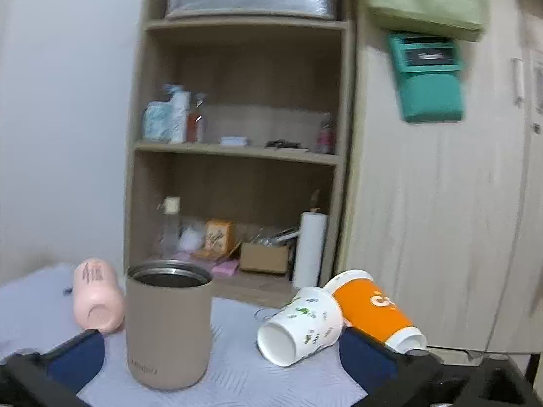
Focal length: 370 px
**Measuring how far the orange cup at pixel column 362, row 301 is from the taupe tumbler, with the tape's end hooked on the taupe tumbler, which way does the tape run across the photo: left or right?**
right

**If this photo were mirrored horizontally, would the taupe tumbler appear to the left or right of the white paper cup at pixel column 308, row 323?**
right

